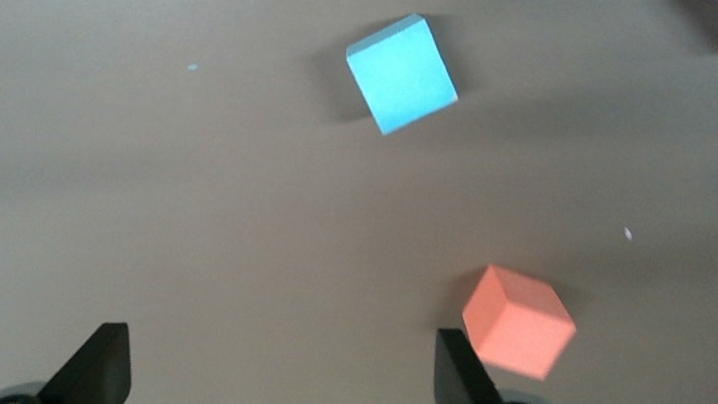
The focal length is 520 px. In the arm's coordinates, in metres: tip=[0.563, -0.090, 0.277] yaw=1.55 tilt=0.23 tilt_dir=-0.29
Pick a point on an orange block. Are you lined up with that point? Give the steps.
Orange block: at (518, 322)
Going straight down, the gripper lands at: (324, 126)
Offset right in the image ≈ 0.159 m
Offset up in the image ≈ -0.151 m
Image right, in the arm's axes = (cos(yaw), sin(yaw)) = (cos(1.55), sin(1.55)) = (0.021, 1.000)
Image up, in the arm's axes = (-sin(yaw), cos(yaw)) = (-1.000, 0.021)
Move = offset right × image right + offset up × image up = 0.159 × (0.021, 1.000) + (-0.151) × (-1.000, 0.021) = (0.154, 0.156) m
Target = tip + move = (0.563, -0.090) + (0.154, 0.156) = (0.717, 0.066) m
Distance to move = √(0.154² + 0.156²) = 0.219 m
Lined up (within 0.02 m)? 0.219 ≥ 0.02, so no
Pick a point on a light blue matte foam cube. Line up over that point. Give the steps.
Light blue matte foam cube: at (396, 65)
Going straight down, the gripper lands at: (324, 126)
Offset right in the image ≈ 0.053 m
Offset up in the image ≈ 0.059 m
Image right, in the arm's axes = (cos(yaw), sin(yaw)) = (cos(1.55), sin(1.55)) = (0.021, 1.000)
Image up, in the arm's axes = (-sin(yaw), cos(yaw)) = (-1.000, 0.021)
Move = offset right × image right + offset up × image up = 0.053 × (0.021, 1.000) + 0.059 × (-1.000, 0.021) = (-0.058, 0.054) m
Target = tip + move = (0.563, -0.090) + (-0.058, 0.054) = (0.505, -0.036) m
Distance to move = √((-0.058)² + 0.054²) = 0.079 m
Lined up before moving (within 0.02 m)? 0.079 ≥ 0.02, so no
